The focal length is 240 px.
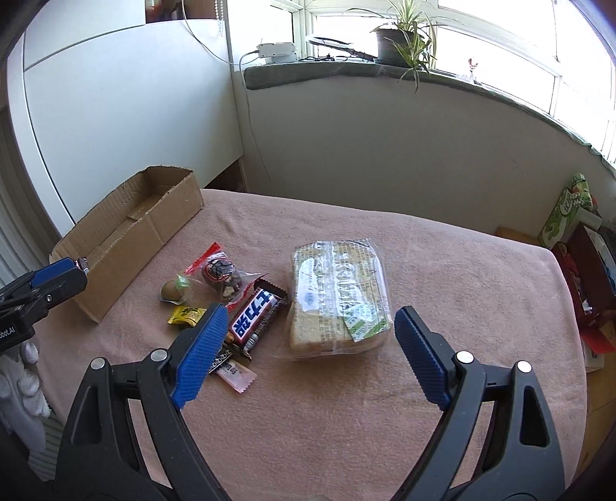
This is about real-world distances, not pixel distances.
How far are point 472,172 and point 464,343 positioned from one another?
1.989 ft

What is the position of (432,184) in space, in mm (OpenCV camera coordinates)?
(376, -180, 640)

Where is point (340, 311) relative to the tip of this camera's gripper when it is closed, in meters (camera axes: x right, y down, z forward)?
(0.022, 0.014, 0.042)

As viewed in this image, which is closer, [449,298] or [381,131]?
[449,298]

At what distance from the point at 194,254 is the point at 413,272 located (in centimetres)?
26.1

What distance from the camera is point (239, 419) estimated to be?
0.467ft

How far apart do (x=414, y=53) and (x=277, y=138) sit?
495mm

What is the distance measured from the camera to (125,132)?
0.352m

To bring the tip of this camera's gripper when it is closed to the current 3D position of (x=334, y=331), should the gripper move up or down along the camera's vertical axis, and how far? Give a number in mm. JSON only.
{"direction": "down", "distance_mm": 26}

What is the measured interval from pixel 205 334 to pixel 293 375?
4.54 inches

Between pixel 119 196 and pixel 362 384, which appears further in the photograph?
pixel 119 196

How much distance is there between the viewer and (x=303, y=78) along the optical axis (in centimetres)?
56.1

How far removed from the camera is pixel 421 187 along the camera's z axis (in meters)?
0.660

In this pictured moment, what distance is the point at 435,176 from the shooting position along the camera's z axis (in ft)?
2.040

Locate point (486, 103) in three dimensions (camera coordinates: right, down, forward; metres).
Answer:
(0.479, -0.378, 0.422)

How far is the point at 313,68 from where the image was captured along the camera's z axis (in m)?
0.533

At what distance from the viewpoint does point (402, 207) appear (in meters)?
0.725

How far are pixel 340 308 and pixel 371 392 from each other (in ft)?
0.247

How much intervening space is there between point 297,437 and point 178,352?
128 millimetres

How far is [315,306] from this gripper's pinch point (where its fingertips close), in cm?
5.0

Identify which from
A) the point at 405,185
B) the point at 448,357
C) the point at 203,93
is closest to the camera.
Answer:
the point at 448,357

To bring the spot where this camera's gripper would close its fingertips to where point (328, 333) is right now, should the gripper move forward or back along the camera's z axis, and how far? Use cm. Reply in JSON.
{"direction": "forward", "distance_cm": 3.0}

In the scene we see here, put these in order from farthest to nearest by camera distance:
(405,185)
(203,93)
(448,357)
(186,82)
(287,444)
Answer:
(405,185) > (203,93) > (186,82) > (287,444) > (448,357)

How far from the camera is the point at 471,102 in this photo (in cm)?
44.1

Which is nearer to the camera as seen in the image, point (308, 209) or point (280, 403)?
point (280, 403)

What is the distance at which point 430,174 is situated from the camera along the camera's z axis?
622 millimetres

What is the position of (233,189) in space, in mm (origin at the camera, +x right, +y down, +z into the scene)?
(-301, -214, 890)
